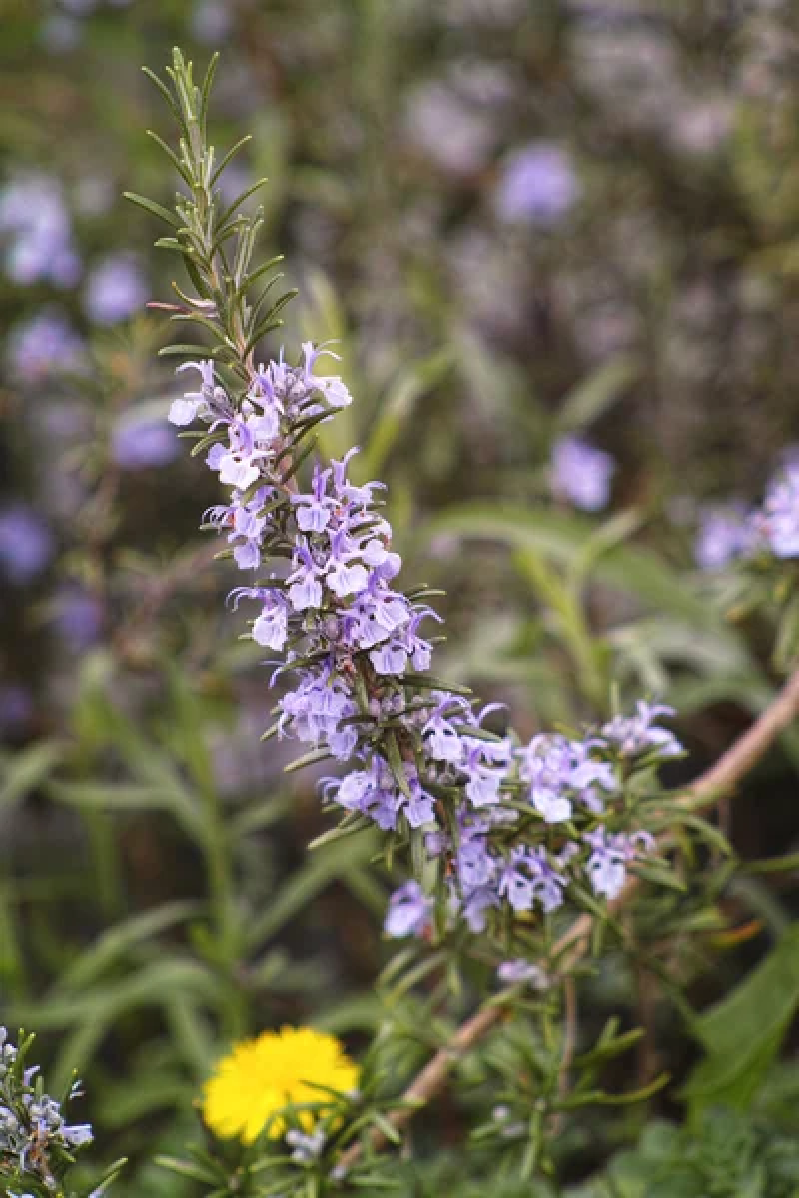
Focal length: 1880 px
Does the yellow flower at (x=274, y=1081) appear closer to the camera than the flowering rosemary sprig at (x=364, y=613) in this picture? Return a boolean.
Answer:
false
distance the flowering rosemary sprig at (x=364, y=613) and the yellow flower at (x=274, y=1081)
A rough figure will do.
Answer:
about 13 centimetres
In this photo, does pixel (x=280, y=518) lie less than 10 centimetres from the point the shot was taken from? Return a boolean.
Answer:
false
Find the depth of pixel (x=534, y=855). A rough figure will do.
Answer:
about 33 centimetres
